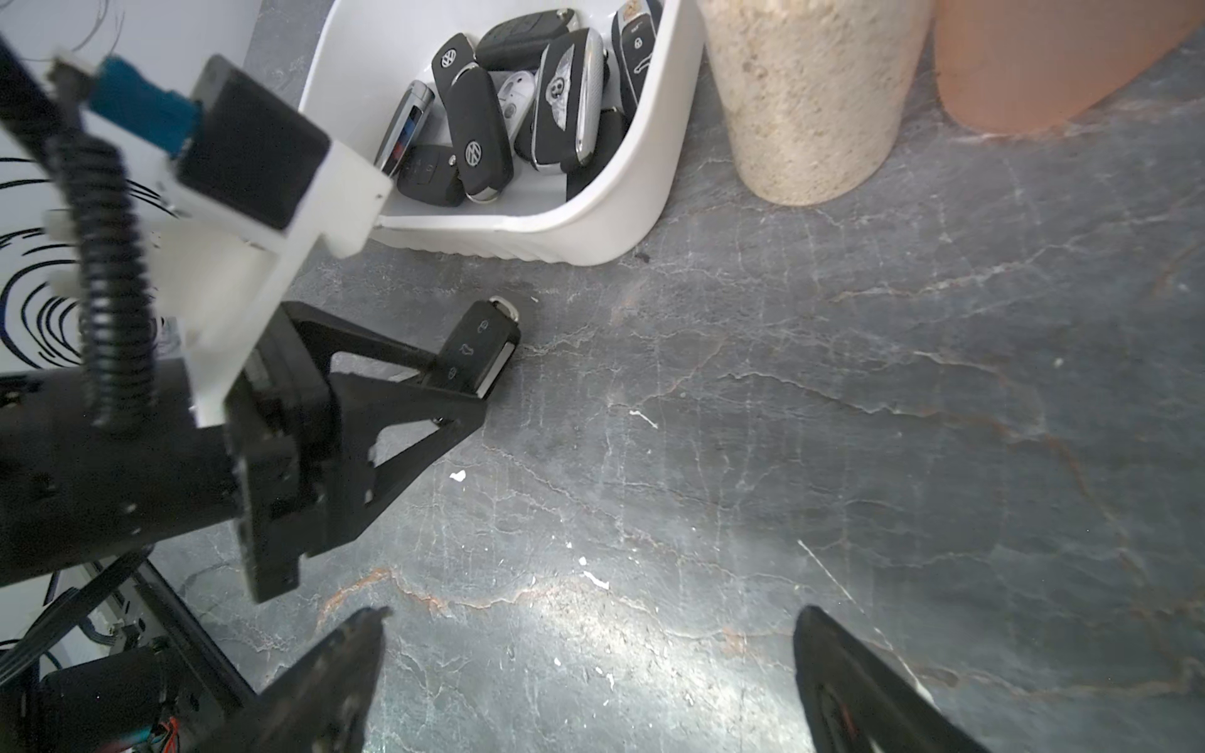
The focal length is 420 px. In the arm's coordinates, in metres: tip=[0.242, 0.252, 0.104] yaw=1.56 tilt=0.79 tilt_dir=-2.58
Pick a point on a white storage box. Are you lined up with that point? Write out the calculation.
White storage box: at (383, 37)
Spot straight below the gripper: (700, 542)
Offset right in the image: about -0.196 m
Offset up in the image: about 0.294 m
Image right, in the arm's axes = (cos(yaw), sin(yaw)) = (cos(1.56), sin(1.56)) = (0.011, 1.000)
Image up, in the arm's axes = (-sin(yaw), cos(yaw)) = (-1.000, 0.011)
Move = offset right * image right + offset up * image up = -0.196 * (0.011, 1.000) + 0.294 * (-1.000, 0.011) = (-0.296, -0.193) m
Target = tip + move = (0.242, 0.252) + (-0.296, -0.193) = (-0.054, 0.059) m
Distance to move = sqrt((-0.296)^2 + (-0.193)^2) = 0.353 m
Lined up (within 0.02 m)? 0.353 >= 0.02, so no
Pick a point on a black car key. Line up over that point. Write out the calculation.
Black car key: at (512, 45)
Spot straight below the gripper: (700, 542)
Offset right in the image: about -0.097 m
Offset up in the image: about 0.256 m
Image right, in the arm's axes = (cos(yaw), sin(yaw)) = (cos(1.56), sin(1.56)) = (0.011, 1.000)
Image up, in the arm's axes = (-sin(yaw), cos(yaw)) = (-1.000, 0.011)
Move = offset right * image right + offset up * image up = -0.097 * (0.011, 1.000) + 0.256 * (-1.000, 0.011) = (-0.257, -0.094) m
Target = tip + move = (0.242, 0.252) + (-0.257, -0.094) = (-0.015, 0.158) m
Distance to move = sqrt((-0.257)^2 + (-0.094)^2) = 0.274 m
Lined up before moving (within 0.02 m)? 0.274 >= 0.02, so no
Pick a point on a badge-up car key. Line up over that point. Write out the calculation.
Badge-up car key: at (571, 66)
Spot straight below the gripper: (700, 542)
Offset right in the image: about -0.049 m
Offset up in the image: about 0.213 m
Image right, in the arm's axes = (cos(yaw), sin(yaw)) = (cos(1.56), sin(1.56)) = (0.011, 1.000)
Image up, in the arm's axes = (-sin(yaw), cos(yaw)) = (-1.000, 0.011)
Move = offset right * image right + offset up * image up = -0.049 * (0.011, 1.000) + 0.213 * (-1.000, 0.011) = (-0.214, -0.047) m
Target = tip + move = (0.242, 0.252) + (-0.214, -0.047) = (0.028, 0.205) m
Distance to move = sqrt((-0.214)^2 + (-0.047)^2) = 0.219 m
Lined up before moving (within 0.02 m)? 0.219 >= 0.02, so no
